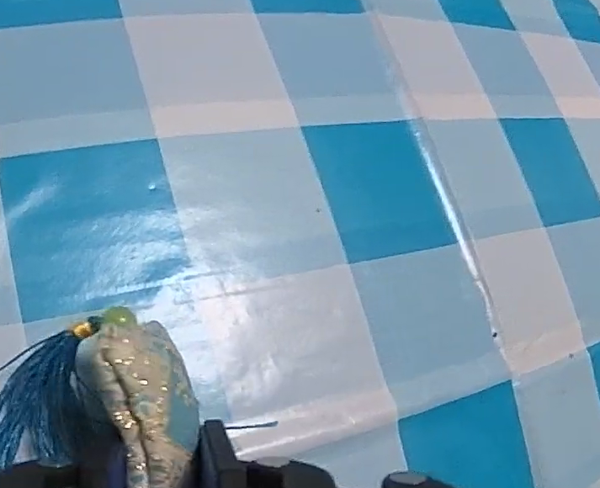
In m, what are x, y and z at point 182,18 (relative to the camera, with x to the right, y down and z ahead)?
(-0.044, -0.091, 0.238)

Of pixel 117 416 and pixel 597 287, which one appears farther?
pixel 597 287

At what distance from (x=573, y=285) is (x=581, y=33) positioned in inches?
7.59

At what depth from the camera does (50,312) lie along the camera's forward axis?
0.175 meters

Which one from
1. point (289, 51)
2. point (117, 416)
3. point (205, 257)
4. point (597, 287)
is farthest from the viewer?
point (597, 287)

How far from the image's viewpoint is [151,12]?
9.19 inches

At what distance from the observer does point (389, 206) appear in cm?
24.1

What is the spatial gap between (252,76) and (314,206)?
0.058 meters

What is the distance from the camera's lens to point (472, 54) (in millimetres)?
303

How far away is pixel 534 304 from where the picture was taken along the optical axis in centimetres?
25.5

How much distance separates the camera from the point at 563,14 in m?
0.367

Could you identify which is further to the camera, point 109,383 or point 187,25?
point 187,25

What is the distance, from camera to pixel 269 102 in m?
0.238

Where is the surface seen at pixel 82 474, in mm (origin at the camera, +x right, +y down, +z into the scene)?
(-36, 40, 98)

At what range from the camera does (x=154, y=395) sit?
0.135 m

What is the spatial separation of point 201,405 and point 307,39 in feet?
0.522

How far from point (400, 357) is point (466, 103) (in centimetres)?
13.3

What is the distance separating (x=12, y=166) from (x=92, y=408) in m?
0.093

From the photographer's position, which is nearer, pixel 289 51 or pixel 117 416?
pixel 117 416

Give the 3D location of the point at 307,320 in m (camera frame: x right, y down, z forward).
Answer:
(0.003, 0.025, 0.208)

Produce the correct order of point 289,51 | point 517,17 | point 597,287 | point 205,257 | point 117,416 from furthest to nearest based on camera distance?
point 517,17, point 597,287, point 289,51, point 205,257, point 117,416

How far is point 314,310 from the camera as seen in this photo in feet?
0.692

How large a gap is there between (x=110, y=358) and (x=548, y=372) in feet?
0.611
